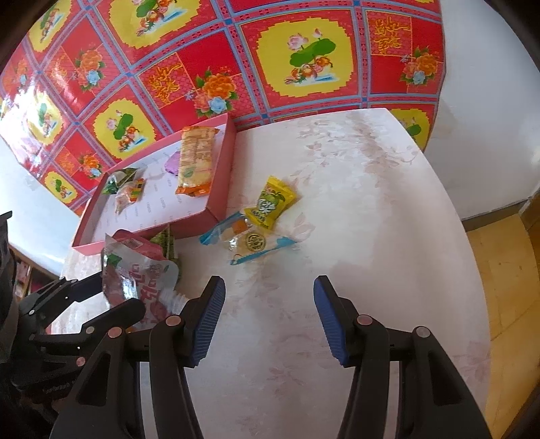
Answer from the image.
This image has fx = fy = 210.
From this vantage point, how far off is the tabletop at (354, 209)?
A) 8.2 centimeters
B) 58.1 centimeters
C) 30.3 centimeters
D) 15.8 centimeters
D
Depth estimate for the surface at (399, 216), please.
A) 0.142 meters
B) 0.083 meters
A
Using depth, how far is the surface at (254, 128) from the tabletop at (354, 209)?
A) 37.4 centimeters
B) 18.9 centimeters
B
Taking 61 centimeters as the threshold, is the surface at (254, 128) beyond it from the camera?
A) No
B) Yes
A
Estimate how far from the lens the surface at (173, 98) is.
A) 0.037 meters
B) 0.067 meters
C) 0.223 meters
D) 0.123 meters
C
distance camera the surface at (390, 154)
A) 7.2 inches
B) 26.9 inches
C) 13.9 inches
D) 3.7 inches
A
